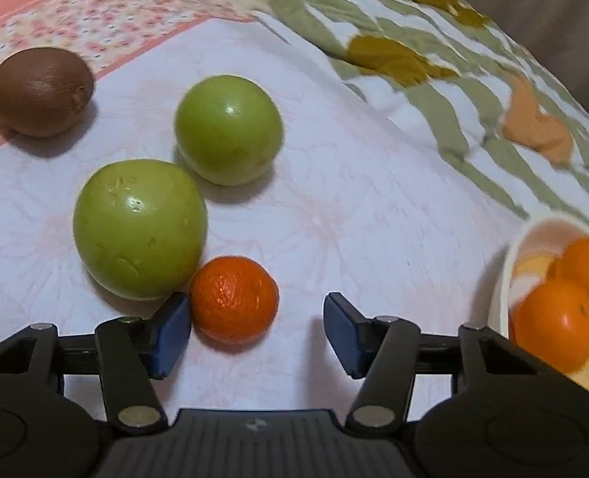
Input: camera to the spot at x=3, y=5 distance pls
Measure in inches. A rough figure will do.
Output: Roughly 8 in
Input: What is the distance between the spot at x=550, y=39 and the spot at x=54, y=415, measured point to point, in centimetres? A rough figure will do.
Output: Roughly 143 cm
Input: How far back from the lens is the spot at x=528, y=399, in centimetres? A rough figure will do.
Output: Roughly 6 cm
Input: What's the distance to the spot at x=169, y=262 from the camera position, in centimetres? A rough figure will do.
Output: Roughly 14 cm
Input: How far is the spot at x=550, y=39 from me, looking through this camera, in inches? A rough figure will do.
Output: Roughly 38 in
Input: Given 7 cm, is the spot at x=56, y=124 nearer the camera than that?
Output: Nope
